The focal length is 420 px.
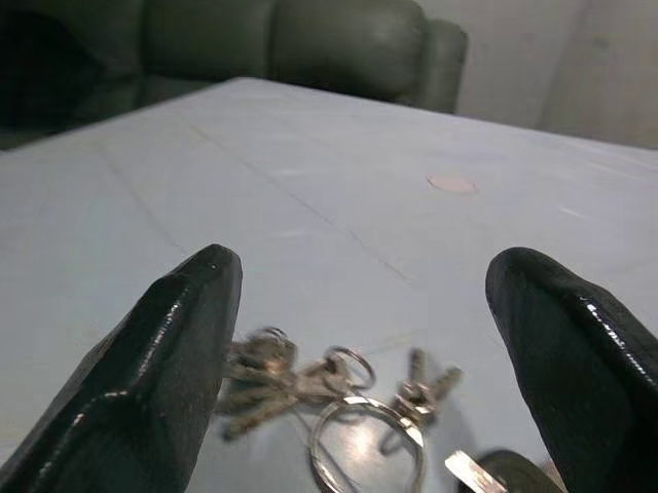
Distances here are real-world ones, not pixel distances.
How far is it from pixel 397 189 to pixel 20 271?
0.28m

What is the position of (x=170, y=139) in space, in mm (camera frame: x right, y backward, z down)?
(-157, -414, -98)

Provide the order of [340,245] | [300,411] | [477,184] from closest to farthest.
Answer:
[300,411]
[340,245]
[477,184]

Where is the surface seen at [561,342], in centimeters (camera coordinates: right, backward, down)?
(4.0, -7.2, 1.8)

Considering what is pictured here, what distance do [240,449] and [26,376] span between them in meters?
0.08

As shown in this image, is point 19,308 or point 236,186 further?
point 236,186

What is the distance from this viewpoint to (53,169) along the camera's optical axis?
1.026 ft

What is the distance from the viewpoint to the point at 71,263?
8.41 inches

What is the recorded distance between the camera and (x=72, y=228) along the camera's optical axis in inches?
9.56

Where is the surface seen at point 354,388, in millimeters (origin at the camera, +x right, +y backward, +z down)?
(10, -164, 59)

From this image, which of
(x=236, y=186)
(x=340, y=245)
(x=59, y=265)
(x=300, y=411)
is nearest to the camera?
(x=300, y=411)

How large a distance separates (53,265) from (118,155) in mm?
173

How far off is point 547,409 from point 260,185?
0.29 m

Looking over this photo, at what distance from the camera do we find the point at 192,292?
73mm

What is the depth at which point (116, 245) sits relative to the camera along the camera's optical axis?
9.20 inches

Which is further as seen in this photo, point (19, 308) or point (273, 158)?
point (273, 158)

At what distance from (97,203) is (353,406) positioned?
0.22m

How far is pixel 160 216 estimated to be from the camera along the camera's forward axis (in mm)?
270

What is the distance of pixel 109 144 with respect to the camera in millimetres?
376

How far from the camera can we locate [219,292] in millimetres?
84

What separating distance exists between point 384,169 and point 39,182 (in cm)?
28.8

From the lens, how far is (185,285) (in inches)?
2.93

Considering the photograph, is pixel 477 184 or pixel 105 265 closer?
pixel 105 265
